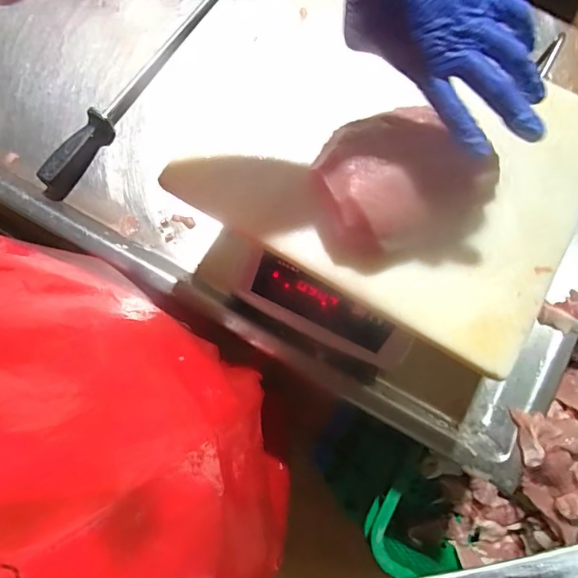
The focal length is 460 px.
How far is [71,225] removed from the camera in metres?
0.59

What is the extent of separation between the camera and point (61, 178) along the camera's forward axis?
62.8cm

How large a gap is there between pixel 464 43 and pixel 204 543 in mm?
353

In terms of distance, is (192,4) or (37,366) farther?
(192,4)

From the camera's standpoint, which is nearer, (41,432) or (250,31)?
(41,432)

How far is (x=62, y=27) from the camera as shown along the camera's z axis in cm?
67.6

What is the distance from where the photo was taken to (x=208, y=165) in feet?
1.43

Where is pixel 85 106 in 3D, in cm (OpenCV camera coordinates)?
(-29.3, -26.2, 64.7)

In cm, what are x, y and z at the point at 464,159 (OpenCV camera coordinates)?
(14.7, -10.9, 38.7)

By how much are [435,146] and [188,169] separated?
0.739ft

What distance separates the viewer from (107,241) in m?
0.59

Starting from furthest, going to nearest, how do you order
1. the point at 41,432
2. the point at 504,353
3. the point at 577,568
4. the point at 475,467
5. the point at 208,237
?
the point at 208,237 → the point at 475,467 → the point at 504,353 → the point at 577,568 → the point at 41,432

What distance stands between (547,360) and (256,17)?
64.1 cm

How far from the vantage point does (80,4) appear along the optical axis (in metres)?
0.69

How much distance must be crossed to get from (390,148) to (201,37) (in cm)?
45.7

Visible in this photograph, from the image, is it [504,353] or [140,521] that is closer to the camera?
[140,521]

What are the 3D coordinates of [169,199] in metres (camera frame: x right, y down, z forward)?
(-0.166, -0.123, 0.627)

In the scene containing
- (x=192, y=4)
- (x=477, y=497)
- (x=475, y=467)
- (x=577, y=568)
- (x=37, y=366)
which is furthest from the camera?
(x=477, y=497)

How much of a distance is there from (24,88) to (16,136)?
2.99 inches

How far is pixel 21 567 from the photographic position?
15.0 cm

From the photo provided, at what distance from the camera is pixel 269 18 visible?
703 mm

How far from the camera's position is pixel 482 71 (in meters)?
0.32

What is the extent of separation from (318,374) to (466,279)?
22.9 centimetres
